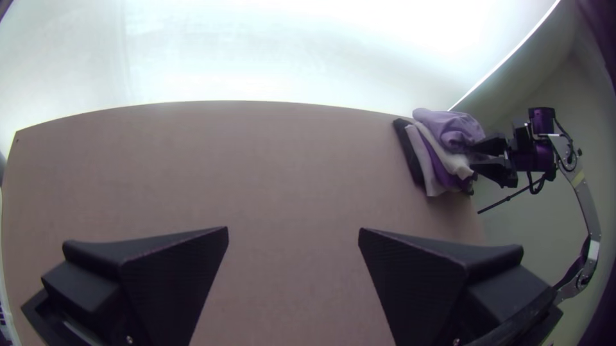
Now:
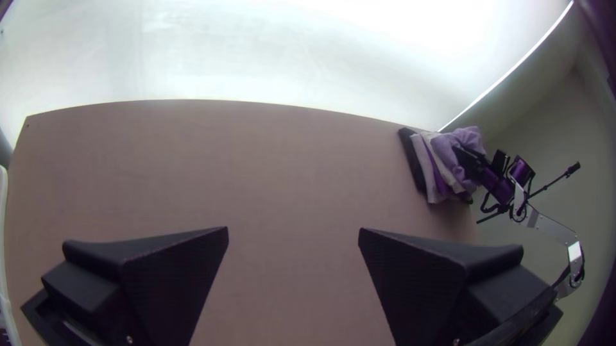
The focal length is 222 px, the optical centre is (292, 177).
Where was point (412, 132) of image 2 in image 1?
[407, 123]
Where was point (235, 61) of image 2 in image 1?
[225, 59]
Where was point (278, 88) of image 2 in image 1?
[271, 85]
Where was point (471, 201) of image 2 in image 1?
[472, 192]
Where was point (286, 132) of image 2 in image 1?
[278, 130]
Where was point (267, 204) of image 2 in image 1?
[260, 204]
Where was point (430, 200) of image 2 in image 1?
[429, 193]
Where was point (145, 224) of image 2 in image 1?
[139, 229]
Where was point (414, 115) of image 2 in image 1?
[410, 104]
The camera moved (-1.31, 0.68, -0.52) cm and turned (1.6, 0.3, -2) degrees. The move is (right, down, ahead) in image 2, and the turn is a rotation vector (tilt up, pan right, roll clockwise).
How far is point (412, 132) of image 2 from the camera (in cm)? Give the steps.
In image 1: (407, 123)
Lens distortion: too large to triangulate
Depth ≈ 52.2 cm
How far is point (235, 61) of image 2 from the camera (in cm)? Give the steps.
In image 1: (225, 59)
Lens distortion: too large to triangulate
Depth ≈ 41.6 cm
